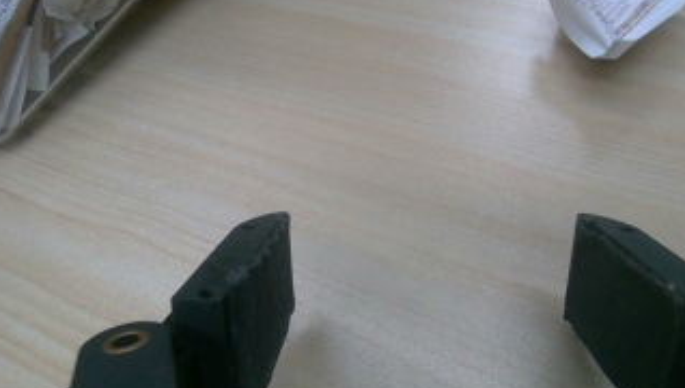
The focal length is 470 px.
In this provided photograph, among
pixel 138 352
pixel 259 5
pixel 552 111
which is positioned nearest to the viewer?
pixel 138 352

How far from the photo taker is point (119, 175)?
15.1cm

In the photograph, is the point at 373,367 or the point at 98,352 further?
the point at 373,367

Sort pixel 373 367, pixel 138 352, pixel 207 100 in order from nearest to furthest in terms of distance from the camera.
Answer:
pixel 138 352 → pixel 373 367 → pixel 207 100

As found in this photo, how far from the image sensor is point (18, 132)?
0.17 metres

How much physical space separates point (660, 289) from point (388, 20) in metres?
0.15

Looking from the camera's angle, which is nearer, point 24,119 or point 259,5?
point 24,119

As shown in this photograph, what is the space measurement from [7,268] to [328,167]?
0.09 metres

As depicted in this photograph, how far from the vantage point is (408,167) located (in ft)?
0.46

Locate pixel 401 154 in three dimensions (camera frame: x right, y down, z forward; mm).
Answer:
(19, -12, 144)

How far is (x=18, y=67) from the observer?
159 mm

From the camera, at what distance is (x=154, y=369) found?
59 mm

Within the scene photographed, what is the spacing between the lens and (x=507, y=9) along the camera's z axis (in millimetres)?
186

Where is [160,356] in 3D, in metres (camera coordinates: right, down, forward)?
(-0.023, 0.021, 0.061)

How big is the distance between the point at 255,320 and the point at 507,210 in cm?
8.0

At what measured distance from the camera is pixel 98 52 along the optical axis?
0.637ft

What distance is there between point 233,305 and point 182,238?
7.1 cm

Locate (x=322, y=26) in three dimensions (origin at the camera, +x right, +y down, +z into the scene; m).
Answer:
(-0.007, -0.066, 0.190)

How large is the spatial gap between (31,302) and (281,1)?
0.15 m

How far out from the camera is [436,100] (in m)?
0.16

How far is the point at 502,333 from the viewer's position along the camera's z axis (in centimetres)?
10.6

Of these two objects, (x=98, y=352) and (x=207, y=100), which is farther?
(x=207, y=100)
